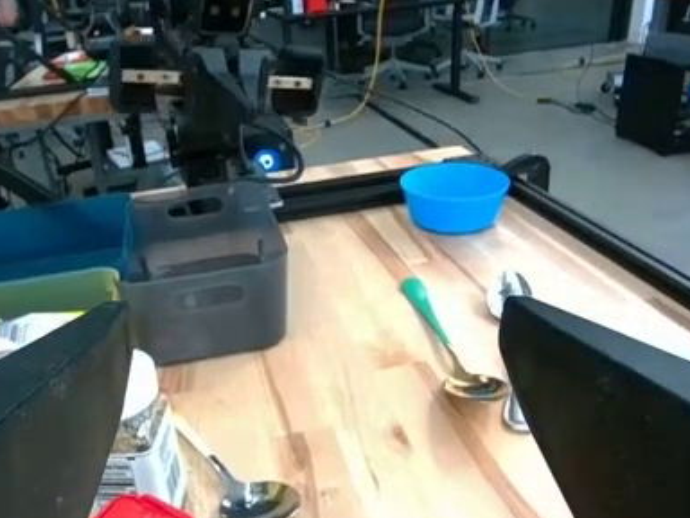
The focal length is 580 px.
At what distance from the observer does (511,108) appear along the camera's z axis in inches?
171.61

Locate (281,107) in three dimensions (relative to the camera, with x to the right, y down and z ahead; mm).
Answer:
(-59, -139, 528)

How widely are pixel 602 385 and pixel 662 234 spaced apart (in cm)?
274.9

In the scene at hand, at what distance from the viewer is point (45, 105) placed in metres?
1.480

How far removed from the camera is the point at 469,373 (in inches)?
17.64

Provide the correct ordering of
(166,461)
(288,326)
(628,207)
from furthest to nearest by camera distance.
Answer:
(628,207), (288,326), (166,461)

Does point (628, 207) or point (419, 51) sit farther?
point (419, 51)

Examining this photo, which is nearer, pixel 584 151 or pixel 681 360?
pixel 681 360

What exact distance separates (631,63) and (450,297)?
11.138ft

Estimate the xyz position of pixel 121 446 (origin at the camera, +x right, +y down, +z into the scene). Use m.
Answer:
(-0.111, 0.093, 0.283)

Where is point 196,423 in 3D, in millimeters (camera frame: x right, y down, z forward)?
(-105, 116, 409)

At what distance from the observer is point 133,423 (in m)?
0.279

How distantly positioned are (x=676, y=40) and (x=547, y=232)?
133.38 inches

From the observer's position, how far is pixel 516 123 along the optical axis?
4033 millimetres

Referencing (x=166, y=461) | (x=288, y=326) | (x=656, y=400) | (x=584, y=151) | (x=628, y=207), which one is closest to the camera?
(x=656, y=400)

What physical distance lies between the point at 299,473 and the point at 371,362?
0.121 meters

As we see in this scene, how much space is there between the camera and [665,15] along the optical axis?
356.7 centimetres

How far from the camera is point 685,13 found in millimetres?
3457

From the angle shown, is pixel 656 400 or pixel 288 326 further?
pixel 288 326

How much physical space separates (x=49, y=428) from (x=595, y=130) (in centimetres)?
417.9

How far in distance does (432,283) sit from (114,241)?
353 millimetres

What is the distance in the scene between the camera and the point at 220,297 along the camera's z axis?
17.50 inches

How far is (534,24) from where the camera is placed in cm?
493.7
